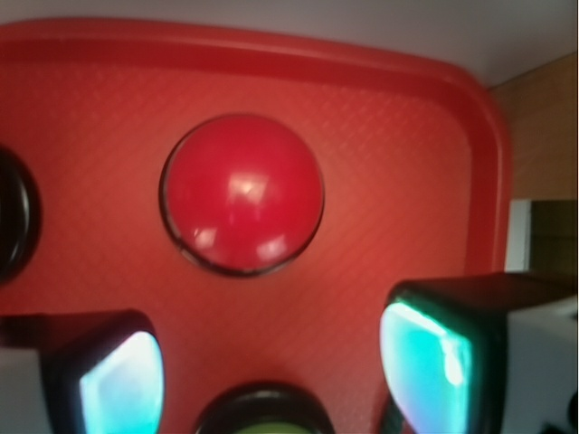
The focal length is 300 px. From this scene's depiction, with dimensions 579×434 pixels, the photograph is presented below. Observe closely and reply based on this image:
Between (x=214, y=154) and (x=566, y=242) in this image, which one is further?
(x=566, y=242)

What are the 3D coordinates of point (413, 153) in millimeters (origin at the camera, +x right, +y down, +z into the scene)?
(85, -42, 181)

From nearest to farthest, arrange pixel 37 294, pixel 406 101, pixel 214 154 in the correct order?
pixel 214 154 < pixel 37 294 < pixel 406 101

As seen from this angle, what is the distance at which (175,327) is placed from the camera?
0.541 feet

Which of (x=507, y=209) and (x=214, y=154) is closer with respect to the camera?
(x=214, y=154)

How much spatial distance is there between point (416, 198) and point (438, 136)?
0.138 ft

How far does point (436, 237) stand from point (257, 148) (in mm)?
131

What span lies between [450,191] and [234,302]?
150mm

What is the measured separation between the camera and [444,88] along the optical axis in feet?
0.56

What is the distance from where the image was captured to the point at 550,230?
196mm

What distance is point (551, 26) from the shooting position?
0.392ft

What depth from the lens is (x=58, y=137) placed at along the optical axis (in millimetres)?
151

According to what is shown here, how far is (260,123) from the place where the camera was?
0.13m

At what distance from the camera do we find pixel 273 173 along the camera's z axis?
0.13m

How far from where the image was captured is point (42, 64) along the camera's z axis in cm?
14.8

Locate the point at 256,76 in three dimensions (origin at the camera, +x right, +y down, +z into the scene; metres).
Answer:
(-0.010, -0.081, 0.165)

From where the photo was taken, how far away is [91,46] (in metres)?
0.14

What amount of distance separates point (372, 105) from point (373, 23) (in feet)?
0.15

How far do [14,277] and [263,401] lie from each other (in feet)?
0.49

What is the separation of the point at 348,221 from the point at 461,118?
0.10m

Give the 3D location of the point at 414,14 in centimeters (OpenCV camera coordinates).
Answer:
(6.7, -10.0, 13.5)

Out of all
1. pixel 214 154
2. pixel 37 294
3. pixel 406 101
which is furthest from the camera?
pixel 406 101

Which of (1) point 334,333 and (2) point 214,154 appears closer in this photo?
(2) point 214,154
